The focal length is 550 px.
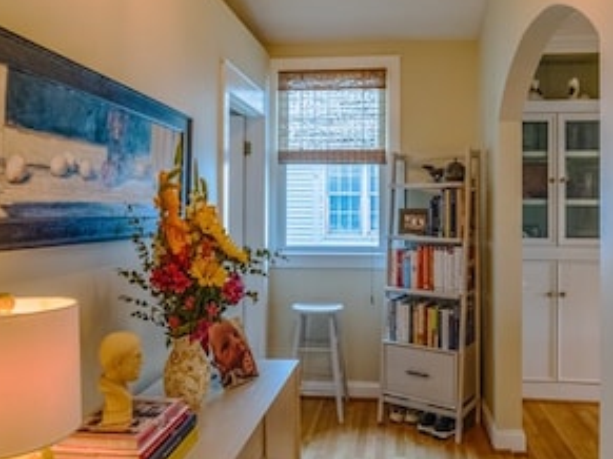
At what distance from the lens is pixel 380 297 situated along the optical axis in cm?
399

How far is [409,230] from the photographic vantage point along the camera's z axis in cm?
365

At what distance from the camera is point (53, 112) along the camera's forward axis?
138 centimetres

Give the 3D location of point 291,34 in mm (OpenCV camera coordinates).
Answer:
(-96, -1401, 3892)

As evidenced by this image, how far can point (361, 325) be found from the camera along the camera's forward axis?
4.04 m

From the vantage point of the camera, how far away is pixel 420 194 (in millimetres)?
3871

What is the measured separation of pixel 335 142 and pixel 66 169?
108 inches

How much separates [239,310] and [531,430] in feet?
6.39

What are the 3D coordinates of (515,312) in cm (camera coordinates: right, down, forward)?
(120, 47, 311)

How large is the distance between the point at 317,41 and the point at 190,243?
275 centimetres

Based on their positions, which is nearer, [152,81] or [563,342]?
[152,81]

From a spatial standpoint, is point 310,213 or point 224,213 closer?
point 224,213

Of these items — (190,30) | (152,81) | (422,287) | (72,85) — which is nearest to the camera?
(72,85)

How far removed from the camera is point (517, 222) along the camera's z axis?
3087mm

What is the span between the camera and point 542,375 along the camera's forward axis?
387 centimetres

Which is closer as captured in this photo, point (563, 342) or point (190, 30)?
point (190, 30)

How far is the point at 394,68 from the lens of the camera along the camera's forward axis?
3.91m

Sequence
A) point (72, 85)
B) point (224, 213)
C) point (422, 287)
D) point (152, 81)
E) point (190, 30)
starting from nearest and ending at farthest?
1. point (72, 85)
2. point (152, 81)
3. point (190, 30)
4. point (224, 213)
5. point (422, 287)

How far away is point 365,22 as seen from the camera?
3685 millimetres

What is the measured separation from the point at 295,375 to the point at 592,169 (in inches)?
109

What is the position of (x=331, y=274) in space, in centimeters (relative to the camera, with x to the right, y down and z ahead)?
(20, 32, 406)

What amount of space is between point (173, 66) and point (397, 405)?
2.54 meters

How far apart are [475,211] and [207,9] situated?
6.54 ft
